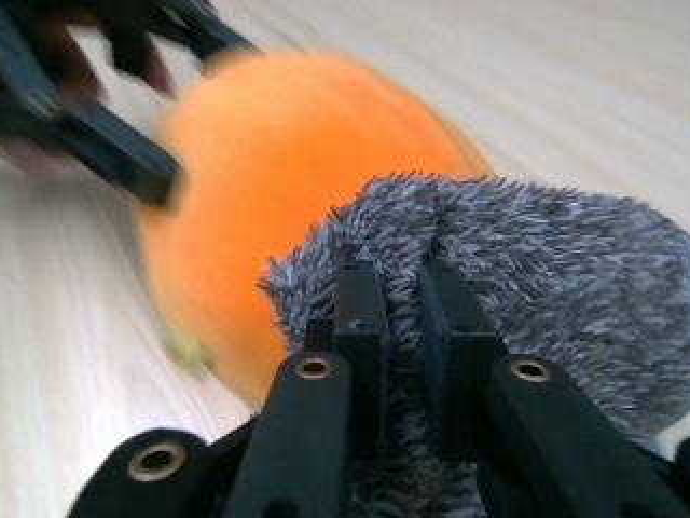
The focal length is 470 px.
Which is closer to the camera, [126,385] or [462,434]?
[462,434]

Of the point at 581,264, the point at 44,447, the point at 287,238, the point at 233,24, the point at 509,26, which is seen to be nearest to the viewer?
the point at 581,264

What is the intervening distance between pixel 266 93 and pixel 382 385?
109 millimetres

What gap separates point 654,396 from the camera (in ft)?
0.336

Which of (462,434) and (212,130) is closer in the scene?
(462,434)

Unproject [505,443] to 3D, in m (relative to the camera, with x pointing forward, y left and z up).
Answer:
(0.061, -0.021, -0.024)

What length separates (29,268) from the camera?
231 mm

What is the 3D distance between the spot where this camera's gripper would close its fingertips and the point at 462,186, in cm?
3.2

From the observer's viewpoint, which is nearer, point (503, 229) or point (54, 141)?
point (503, 229)

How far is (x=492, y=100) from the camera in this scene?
0.304 meters

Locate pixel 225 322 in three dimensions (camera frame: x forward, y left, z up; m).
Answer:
(0.130, 0.033, -0.018)

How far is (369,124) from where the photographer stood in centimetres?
15.5

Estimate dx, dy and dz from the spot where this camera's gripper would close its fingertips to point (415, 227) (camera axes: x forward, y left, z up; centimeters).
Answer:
(-0.7, -0.7, 1.3)

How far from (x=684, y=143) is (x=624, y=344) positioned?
223mm

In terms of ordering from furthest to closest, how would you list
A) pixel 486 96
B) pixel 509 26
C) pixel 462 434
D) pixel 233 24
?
pixel 233 24 → pixel 509 26 → pixel 486 96 → pixel 462 434

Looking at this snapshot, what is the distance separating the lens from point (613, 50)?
339 mm

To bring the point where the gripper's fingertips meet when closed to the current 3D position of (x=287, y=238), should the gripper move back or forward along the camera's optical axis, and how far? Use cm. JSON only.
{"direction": "forward", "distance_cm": 2.0}

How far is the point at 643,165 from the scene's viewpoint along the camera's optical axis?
25.3 centimetres

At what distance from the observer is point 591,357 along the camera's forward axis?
103 mm

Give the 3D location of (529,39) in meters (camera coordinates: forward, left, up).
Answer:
(0.359, -0.142, 0.169)

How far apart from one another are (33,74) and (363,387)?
14.4cm

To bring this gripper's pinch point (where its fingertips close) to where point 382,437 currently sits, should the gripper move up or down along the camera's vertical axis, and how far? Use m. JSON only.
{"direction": "down", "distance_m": 0.023}

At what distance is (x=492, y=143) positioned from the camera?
274mm

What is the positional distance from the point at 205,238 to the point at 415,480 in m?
0.086

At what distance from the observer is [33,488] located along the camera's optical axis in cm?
16.1

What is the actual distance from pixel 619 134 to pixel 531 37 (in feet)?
0.441

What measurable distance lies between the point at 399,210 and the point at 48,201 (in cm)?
24.1
